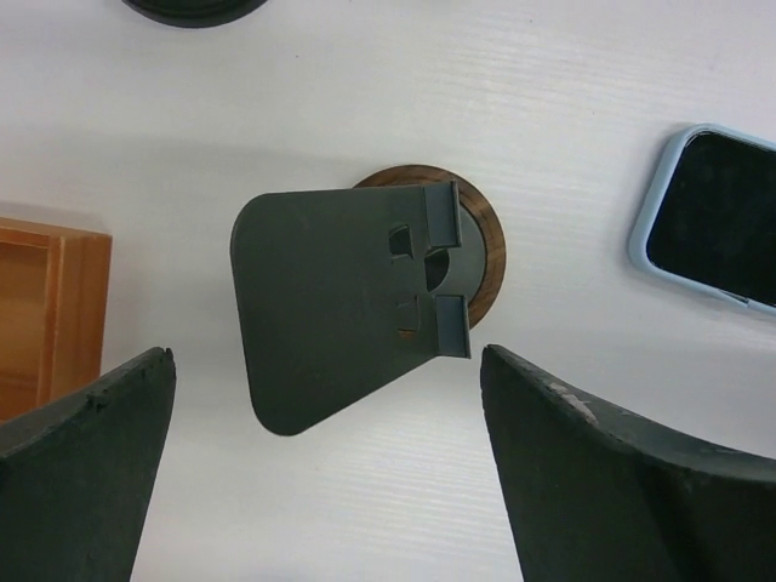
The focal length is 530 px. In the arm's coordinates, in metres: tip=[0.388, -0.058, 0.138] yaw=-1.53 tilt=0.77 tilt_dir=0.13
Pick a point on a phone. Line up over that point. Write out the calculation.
Phone: at (737, 224)
Going straight down, the gripper lands at: (327, 354)
Gap right in the picture ≈ 0.189 m
Gap up in the picture ≈ 0.038 m
Picture right, in the arm's axes = (cos(yaw), sin(yaw)) = (cos(-1.53), sin(-1.53)) = (0.041, -0.999)
Picture up, in the arm's axes = (-sin(yaw), cos(yaw)) = (0.999, 0.041)
Move = gap right * picture right + gap up * picture up = 0.189 * (0.041, -0.999) + 0.038 * (0.999, 0.041) = (0.046, -0.187) m
Goal = tip + move = (0.388, -0.058) + (0.046, -0.187) = (0.434, -0.245) m
Length of the move = sqrt(0.046^2 + (-0.187)^2) = 0.193 m
Already lined up (within 0.02 m)? 0.193 >= 0.02, so no
